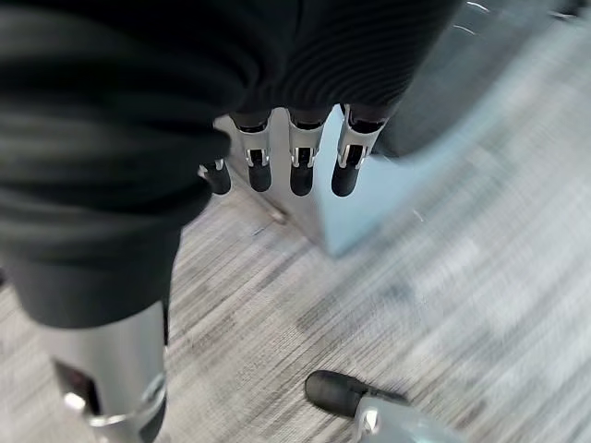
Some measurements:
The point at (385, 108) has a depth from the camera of 95 millimetres.
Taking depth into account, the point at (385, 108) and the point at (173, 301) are 677 millimetres apart.
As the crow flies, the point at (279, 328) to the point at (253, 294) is 92 millimetres.
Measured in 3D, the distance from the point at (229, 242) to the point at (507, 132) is 689 millimetres.
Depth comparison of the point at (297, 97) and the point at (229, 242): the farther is the point at (229, 242).
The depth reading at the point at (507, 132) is 667 millimetres.
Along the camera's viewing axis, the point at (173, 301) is 678 millimetres out.
